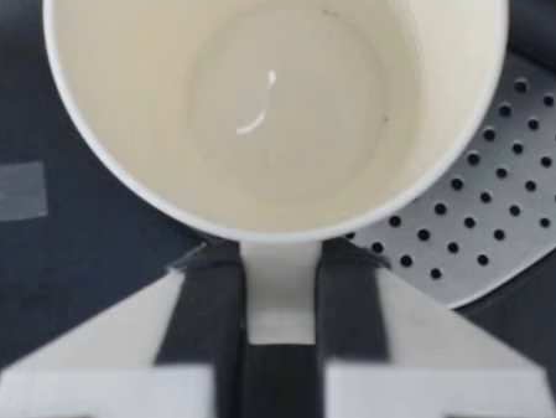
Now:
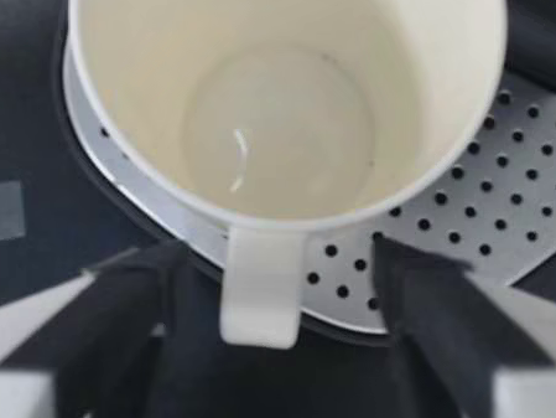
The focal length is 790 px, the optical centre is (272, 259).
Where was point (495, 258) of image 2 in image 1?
[509, 243]
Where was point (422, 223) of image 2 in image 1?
[439, 208]
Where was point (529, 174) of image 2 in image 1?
[543, 161]
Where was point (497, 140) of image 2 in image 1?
[512, 128]
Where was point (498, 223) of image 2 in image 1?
[512, 209]
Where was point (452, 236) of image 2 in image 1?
[468, 221]
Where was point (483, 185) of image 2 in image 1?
[498, 171]
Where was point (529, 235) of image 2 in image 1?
[542, 221]
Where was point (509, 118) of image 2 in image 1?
[525, 106]
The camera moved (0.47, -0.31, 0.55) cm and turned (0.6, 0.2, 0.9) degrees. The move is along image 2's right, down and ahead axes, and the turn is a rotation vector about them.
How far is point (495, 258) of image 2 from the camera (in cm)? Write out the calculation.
In image 1: (509, 243)
Lens distortion: small
Corrected for the turn = (509, 243) rotated by (-0.6, -0.2, -0.9) degrees = (506, 248)
Parallax in x = 506 - 495 = 11 px
Pixels from centre = 506 - 272 = 234 px
Depth = (focal length · move right - pixels from centre · move ahead) / parallax = (790 · 0.47 - 234 · 0.55) / 11 = (371.3 - 128.7) / 11 = 242.6 / 11 = 22.1 cm
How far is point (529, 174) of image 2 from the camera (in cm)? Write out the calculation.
In image 1: (543, 161)
Lens distortion: small
Corrected for the turn = (543, 161) rotated by (-0.6, -0.2, -0.9) degrees = (538, 165)
Parallax in x = 538 - 529 = 9 px, too small to triangulate
Depth by eye ≈ 22.8 cm
